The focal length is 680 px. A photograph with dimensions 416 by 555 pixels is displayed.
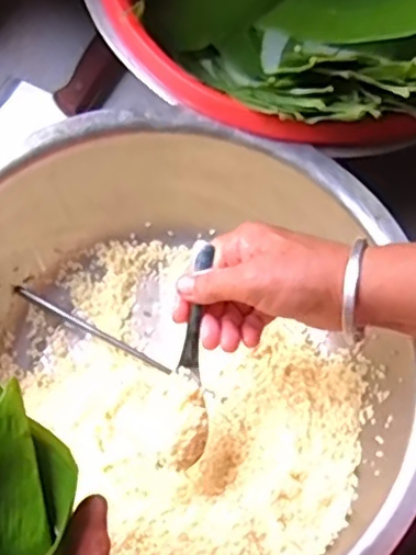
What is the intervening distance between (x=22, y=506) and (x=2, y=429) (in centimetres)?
4.4

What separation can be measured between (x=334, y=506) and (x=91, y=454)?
0.574 ft

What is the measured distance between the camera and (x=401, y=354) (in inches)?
18.27

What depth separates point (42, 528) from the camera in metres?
0.330

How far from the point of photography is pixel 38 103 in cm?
62.6

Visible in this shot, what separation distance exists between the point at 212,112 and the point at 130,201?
0.348ft

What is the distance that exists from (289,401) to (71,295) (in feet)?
0.649

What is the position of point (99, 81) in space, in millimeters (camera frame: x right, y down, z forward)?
(-95, -165, 616)

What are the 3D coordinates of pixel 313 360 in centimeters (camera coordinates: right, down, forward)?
(8.2, 6.7, 53.0)

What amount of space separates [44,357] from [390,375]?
0.268 meters

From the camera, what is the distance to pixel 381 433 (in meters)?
0.458

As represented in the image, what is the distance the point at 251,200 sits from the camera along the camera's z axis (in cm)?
53.8

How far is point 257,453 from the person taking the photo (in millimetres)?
467

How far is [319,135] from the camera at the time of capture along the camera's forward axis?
0.492 metres

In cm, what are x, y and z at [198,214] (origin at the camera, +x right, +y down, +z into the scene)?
(-0.8, -4.8, 56.3)

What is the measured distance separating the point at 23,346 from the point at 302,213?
24.1 cm

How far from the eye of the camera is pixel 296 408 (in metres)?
0.492

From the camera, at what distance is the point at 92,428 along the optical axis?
1.621 feet
